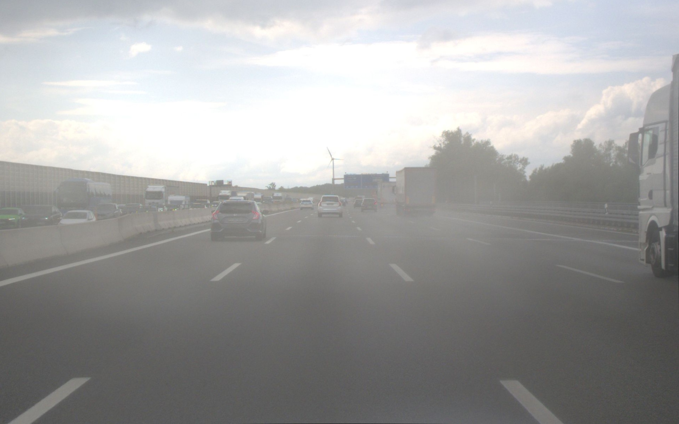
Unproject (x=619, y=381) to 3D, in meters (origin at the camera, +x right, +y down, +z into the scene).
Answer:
(2.38, 1.46, 10.25)

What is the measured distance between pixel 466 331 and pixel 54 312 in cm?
587

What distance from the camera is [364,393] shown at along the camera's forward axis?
9.65m

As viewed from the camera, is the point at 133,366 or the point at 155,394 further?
the point at 133,366

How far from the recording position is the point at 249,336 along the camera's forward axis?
1354cm

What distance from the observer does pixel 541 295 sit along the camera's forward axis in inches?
757

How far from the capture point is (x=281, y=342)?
1308cm

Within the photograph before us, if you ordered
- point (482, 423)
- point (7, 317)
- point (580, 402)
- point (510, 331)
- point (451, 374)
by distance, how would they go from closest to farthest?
point (482, 423) → point (580, 402) → point (451, 374) → point (510, 331) → point (7, 317)

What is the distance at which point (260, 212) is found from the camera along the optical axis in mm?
40002

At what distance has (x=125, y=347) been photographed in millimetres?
12469

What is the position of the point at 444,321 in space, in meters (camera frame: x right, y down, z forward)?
(1.35, 1.42, 15.28)

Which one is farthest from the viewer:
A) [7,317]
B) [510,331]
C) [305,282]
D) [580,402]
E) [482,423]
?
[305,282]

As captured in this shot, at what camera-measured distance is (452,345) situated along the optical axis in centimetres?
1284

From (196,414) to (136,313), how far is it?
7915mm

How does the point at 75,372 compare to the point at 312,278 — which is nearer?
the point at 75,372

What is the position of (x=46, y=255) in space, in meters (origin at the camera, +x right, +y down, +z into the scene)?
(-6.85, 1.12, 28.52)

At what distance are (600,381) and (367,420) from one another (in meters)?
2.67

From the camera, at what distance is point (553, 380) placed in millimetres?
10300

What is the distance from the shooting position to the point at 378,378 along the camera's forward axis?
10545 mm

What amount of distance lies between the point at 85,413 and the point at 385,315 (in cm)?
793

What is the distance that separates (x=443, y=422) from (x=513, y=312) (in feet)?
26.7

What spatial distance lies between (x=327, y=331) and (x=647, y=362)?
406cm

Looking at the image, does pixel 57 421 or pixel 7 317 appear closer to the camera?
pixel 57 421
